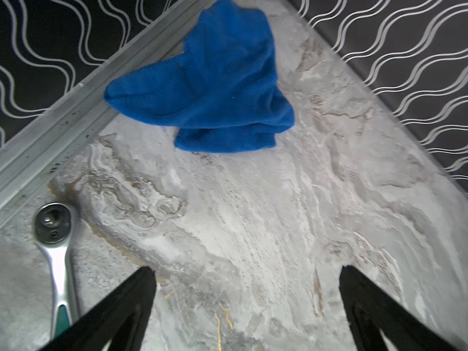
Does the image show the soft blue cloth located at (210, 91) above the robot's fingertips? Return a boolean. True
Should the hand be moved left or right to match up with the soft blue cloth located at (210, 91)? left
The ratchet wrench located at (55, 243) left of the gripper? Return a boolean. True
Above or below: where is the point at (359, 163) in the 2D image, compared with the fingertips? Above
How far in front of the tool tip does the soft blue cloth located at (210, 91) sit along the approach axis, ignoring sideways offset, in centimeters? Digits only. 16.2
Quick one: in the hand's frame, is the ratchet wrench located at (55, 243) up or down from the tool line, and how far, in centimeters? down 3.2
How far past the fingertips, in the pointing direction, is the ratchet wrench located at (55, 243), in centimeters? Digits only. 5.0
